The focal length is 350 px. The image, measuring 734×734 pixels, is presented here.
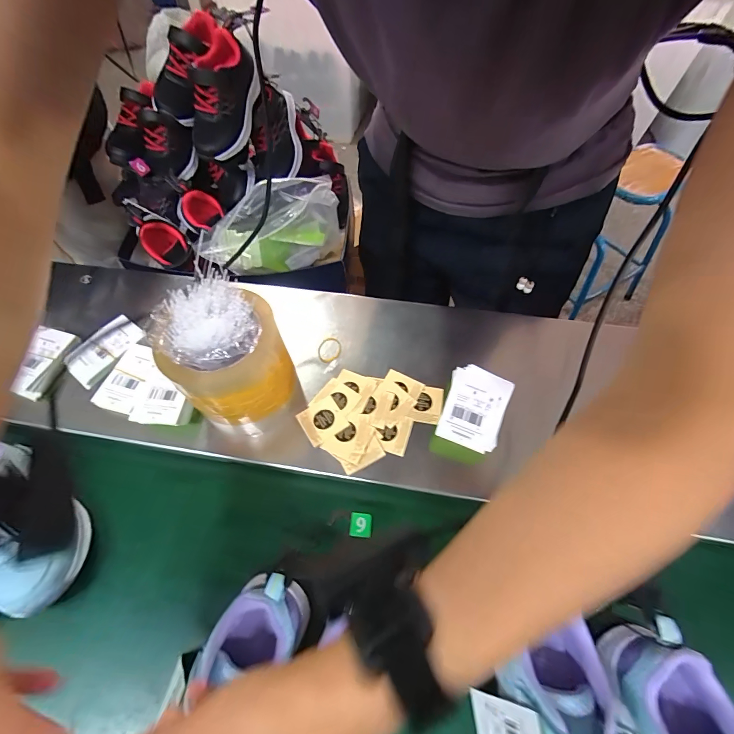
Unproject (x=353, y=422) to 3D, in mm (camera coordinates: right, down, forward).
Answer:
(-14, 60, 376)

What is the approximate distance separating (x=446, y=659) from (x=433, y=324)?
0.348 metres

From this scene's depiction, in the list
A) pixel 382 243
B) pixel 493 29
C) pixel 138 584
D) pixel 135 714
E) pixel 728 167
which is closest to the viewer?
pixel 728 167

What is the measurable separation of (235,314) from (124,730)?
336 mm

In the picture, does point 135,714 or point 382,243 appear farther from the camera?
point 382,243

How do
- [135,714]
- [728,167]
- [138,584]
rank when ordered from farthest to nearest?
[138,584] → [135,714] → [728,167]

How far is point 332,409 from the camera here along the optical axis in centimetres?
38.7

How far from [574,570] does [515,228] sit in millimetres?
376

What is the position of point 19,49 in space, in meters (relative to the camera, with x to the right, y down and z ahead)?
(-0.169, -0.154, 0.171)

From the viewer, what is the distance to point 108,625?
0.310 metres

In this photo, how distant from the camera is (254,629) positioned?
0.292m

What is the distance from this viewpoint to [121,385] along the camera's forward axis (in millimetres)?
391

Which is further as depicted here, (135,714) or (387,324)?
(387,324)

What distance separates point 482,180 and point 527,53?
0.792ft

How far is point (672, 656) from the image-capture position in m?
0.244

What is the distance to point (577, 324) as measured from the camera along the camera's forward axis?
68.8cm

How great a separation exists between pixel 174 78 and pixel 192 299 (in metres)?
0.419

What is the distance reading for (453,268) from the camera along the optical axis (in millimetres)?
511

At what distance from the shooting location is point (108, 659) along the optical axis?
11.74 inches

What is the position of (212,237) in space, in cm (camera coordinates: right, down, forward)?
(-20.8, -17.5, 47.5)

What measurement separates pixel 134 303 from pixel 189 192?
0.237 m

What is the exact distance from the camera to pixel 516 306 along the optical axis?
1.662 ft

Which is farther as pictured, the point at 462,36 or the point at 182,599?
the point at 182,599
